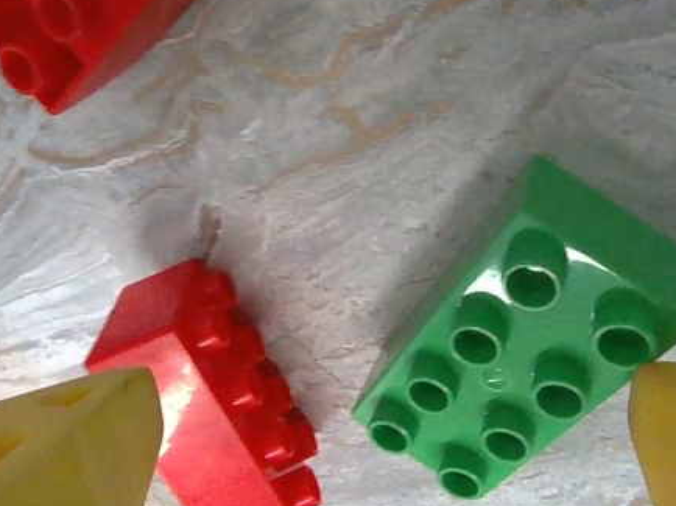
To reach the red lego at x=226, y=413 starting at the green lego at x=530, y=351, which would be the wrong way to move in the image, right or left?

right

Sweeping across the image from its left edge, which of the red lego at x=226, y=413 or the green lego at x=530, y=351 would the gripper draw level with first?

the red lego

